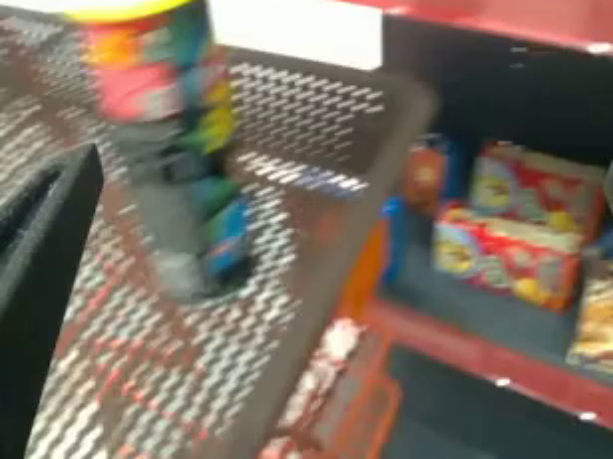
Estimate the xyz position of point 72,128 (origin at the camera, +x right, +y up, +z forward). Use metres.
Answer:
(-0.196, 0.085, 0.540)

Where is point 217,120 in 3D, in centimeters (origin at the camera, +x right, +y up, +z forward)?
(-4.9, 6.1, 35.8)

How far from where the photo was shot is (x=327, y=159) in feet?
1.61

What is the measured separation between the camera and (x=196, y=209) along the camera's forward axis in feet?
1.27

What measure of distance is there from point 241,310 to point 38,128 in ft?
0.84

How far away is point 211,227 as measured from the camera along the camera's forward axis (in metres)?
0.40

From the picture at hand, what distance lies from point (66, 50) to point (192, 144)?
0.29 m

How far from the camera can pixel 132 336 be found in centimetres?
41.7

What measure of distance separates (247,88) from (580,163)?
0.47 m

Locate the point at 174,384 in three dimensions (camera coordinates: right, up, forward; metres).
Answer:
(-0.079, -0.093, 0.392)

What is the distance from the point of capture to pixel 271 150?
0.51 meters

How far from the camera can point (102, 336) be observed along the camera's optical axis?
41.7cm

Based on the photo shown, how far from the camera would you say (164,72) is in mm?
325

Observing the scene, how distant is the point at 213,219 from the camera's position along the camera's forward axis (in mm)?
399

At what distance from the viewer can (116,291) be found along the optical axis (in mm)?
439
